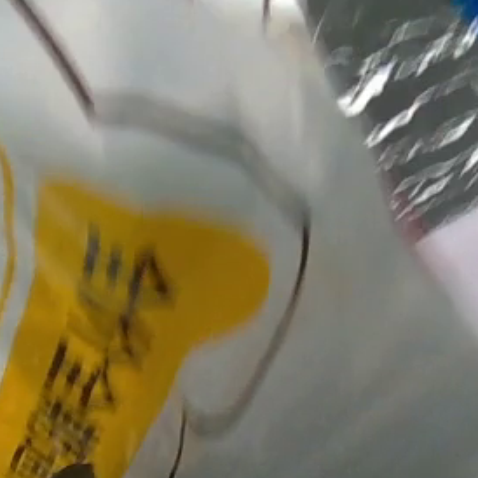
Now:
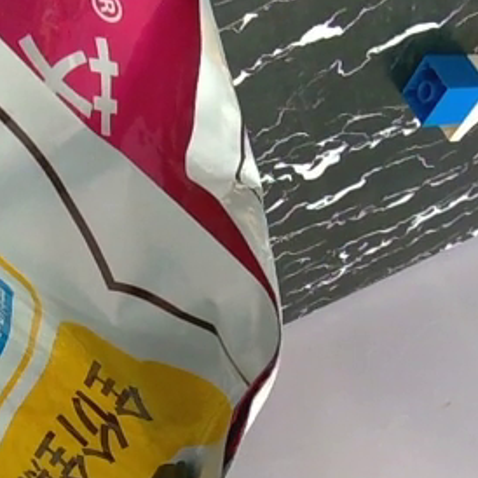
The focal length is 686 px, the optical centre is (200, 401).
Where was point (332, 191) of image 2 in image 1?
[375, 128]
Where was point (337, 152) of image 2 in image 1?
[380, 80]
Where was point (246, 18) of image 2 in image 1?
out of view
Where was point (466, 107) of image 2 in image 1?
out of view
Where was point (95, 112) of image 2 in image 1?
out of view
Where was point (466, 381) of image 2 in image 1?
out of view
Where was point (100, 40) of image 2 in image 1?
out of view
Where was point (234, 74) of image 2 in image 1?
out of view
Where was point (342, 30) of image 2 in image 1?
out of view
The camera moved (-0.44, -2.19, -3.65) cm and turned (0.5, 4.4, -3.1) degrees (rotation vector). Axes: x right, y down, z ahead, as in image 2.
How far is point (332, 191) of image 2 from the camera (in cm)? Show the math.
Same point in image 1: (375, 128)
Lens distortion: small
With the camera's turn undone = (375, 128) rotated by (-0.5, -4.4, 3.1) degrees = (333, 148)
Parallax in y = 148 - 191 = -43 px
Pixels from centre = 148 - 401 = -253 px
Depth = (focal length × move down - pixels from centre × move ahead) / parallax = (686 × (-2.19) - (-253) × (-3.65)) / (-43) = (-1502.34 - 923.45) / (-43) = -2425.79 / (-43) = 56.4 cm
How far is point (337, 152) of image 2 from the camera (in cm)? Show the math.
Same point in image 1: (380, 80)
Lens distortion: small
With the camera's turn undone = (380, 80) rotated by (-0.5, -4.4, 3.1) degrees = (341, 101)
Parallax in y = 101 - 152 = -51 px
Pixels from centre = 101 - 401 = -300 px
Depth = (focal length × move down - pixels from centre × move ahead) / parallax = (686 × (-2.19) - (-300) × (-3.65)) / (-51) = (-1502.34 - 1095) / (-51) = -2597.34 / (-51) = 50.9 cm
